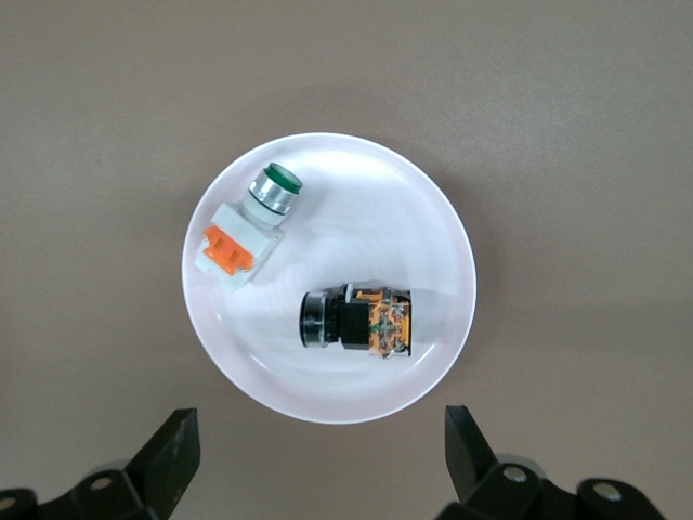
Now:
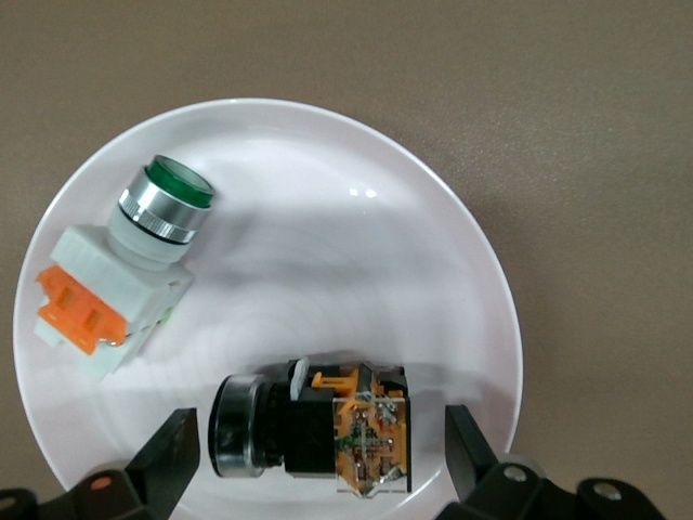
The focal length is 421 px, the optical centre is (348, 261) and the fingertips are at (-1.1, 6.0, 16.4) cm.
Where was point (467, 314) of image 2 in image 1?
[447, 261]
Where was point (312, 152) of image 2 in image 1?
[359, 162]
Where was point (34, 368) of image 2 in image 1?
[192, 284]
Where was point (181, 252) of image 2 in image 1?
[281, 219]
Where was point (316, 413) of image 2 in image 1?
[359, 310]
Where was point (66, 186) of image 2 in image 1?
[217, 179]
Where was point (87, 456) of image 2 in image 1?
[220, 337]
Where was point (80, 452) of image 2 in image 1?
[217, 334]
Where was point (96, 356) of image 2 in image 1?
[234, 278]
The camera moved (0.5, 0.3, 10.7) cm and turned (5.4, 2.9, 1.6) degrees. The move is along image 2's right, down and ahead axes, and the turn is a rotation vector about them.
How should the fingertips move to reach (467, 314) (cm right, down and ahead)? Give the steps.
Same point in image 1: (447, 261)
Lens distortion: small
With the camera's turn undone = (447, 261) rotated by (-5.4, -2.9, -1.6) degrees = (426, 298)
Disparity in x = 426 − 467 = -41 px
Pixels from centre = 426 − 348 = 78 px
Depth = (focal length × move right − pixels from centre × move ahead) ÷ disparity = (421 × 0.5 − 78 × 10.7) ÷ (-41) = (210.5 − 834.6) ÷ (-41) = -624.1 ÷ (-41) = 15.2 cm
Right of the camera = (x − centre x) × depth ÷ focal length = (467 − 348) × 15.2 ÷ 421 = 4.3 cm
Down from the camera = (y − centre y) × depth ÷ focal length = (314 − 261) × 15.2 ÷ 421 = 1.9 cm
From the fingertips = (right, down, depth) − fingertips = (4.3, 1.9, 15.2) − (-1.1, 6.0, 16.4) = (5.4, -4.1, -1.2) cm
Between the fingers? no
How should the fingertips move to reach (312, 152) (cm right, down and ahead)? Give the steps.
Same point in image 1: (359, 162)
Lens distortion: small
With the camera's turn undone = (359, 162) rotated by (-5.4, -2.9, -1.6) degrees = (335, 203)
Disparity in y = 203 − 152 = 51 px
Pixels from centre = 203 − 261 = -58 px
Depth = (focal length × move down − pixels from centre × move ahead) ÷ disparity = (421 × 0.3 − (-58) × 10.7) ÷ 51 = (126.3 − (-620.6)) ÷ 51 = 746.9 ÷ 51 = 14.6 cm
Right of the camera = (x − centre x) × depth ÷ focal length = (312 − 348) × 14.6 ÷ 421 = -1.2 cm
Down from the camera = (y − centre y) × depth ÷ focal length = (152 − 261) × 14.6 ÷ 421 = -3.8 cm
From the fingertips = (right, down, depth) − fingertips = (-1.2, -3.8, 14.6) − (-1.1, 6.0, 16.4) = (-0.1, -9.8, -1.8) cm
Between the fingers? no
